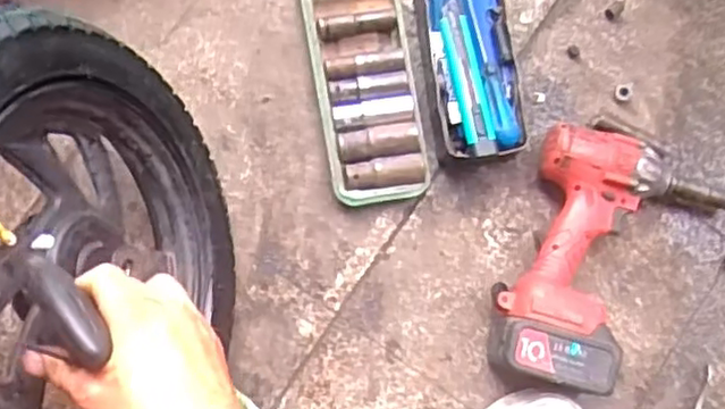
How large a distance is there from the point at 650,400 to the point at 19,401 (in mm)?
576

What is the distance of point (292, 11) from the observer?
0.777 m

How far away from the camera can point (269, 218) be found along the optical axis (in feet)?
2.442

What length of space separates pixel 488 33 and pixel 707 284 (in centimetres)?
34.0

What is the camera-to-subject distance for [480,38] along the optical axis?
2.421 feet

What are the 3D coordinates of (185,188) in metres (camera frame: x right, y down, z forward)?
(-0.155, -0.014, 0.657)

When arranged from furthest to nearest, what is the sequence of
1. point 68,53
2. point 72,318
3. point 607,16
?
point 607,16 > point 68,53 > point 72,318

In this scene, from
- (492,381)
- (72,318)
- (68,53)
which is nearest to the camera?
(72,318)

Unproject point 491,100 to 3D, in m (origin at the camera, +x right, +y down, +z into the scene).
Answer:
(0.124, -0.099, 0.721)

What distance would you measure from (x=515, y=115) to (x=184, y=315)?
1.350 feet

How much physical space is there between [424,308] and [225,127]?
10.63 inches

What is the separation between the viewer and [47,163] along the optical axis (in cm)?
52.6

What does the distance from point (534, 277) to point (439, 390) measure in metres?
0.145

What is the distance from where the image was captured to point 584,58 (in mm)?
795

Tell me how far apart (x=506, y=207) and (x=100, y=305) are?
0.446 meters

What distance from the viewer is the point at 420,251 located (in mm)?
747

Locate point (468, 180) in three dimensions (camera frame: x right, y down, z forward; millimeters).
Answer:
(108, -24, 765)

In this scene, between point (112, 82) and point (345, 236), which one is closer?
point (112, 82)

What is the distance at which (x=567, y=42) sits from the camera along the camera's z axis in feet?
2.607

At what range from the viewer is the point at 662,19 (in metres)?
0.804

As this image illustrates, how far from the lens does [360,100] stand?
0.744m

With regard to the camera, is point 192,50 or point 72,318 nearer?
point 72,318

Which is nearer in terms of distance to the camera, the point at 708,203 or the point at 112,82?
the point at 112,82
